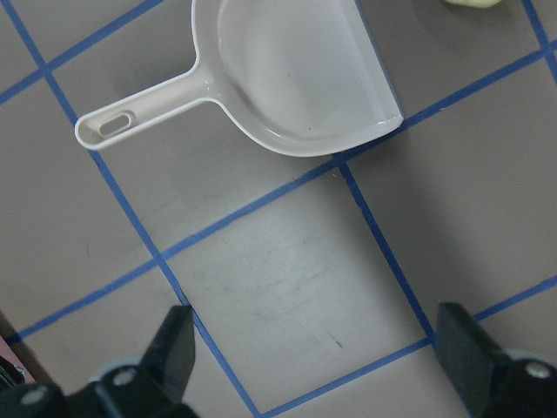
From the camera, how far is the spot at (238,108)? Depth: 43.3 centimeters.
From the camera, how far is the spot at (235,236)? Depth: 46.8 centimeters.
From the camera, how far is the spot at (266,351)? Depth: 49.3 centimeters.
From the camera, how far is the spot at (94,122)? Depth: 36.2 centimeters.
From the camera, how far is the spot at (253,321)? Depth: 48.7 centimeters.
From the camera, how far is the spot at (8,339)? Depth: 50.6 centimeters.
